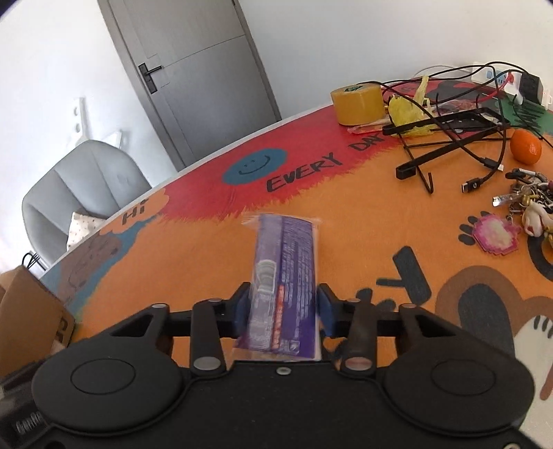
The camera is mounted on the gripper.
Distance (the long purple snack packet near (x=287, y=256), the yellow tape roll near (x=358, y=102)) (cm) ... 29.2
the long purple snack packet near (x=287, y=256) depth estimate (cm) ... 14.5
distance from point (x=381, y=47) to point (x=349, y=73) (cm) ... 24.3
